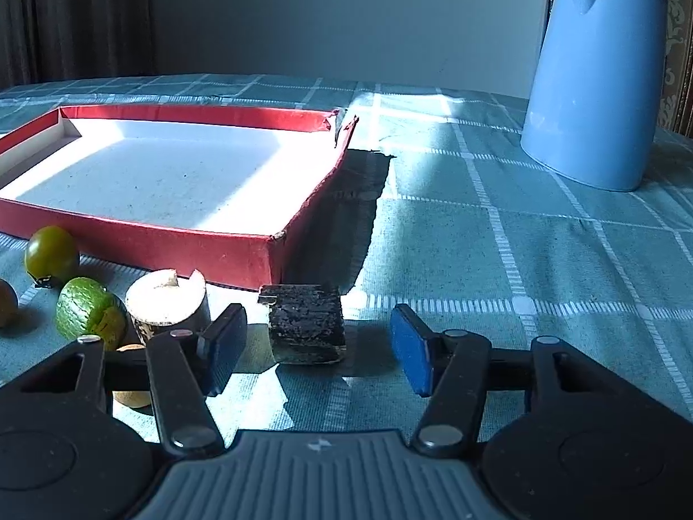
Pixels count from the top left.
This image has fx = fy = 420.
If this photo were printed as a transparency, would the cloth seen at (548,265) appear on the left or right when viewed face-up?
Answer:
right
After mirroring the image left-to-right, is the red box seen at (143,240) on the right or left side?
Answer:
right
Stitching this image onto the right end of a panorama, would the red box seen at (143,240) sit nearer the stitch line than the far edge?
Answer:
yes
